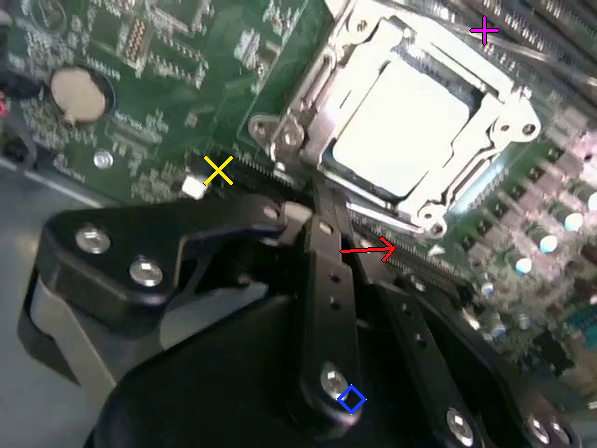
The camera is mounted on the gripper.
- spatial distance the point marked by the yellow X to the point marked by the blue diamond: 4 inches
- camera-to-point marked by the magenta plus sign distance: 5 inches
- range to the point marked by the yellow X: 6 inches
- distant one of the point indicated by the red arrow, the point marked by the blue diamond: The point indicated by the red arrow
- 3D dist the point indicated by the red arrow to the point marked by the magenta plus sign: 4 inches
